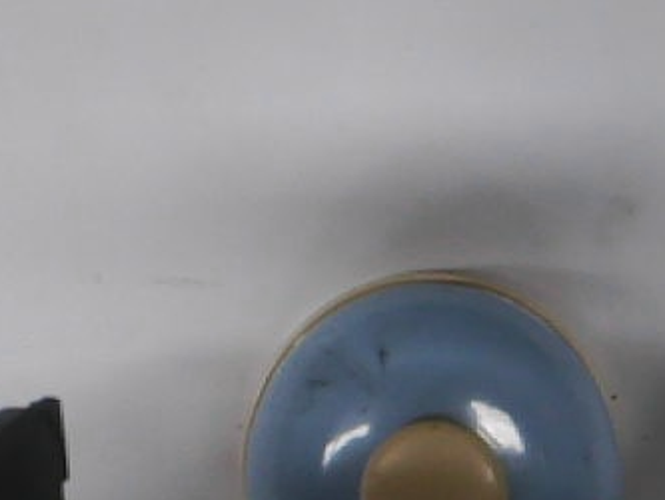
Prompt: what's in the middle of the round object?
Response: a rounded tan piece is in the middle of the round object.

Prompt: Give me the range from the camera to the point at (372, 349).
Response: 14.3 cm

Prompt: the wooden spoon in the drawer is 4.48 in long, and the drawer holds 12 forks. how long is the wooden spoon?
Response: 4.48 in

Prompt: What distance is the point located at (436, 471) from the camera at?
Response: 13.5 cm

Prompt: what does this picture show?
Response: a glossy blue round object with a tan rim and a rounded tan centre sits on a pale grey surface, with part of something black at the left edge.

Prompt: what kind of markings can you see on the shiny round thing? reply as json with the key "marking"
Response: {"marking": "a few dark smudges or scuffs"}

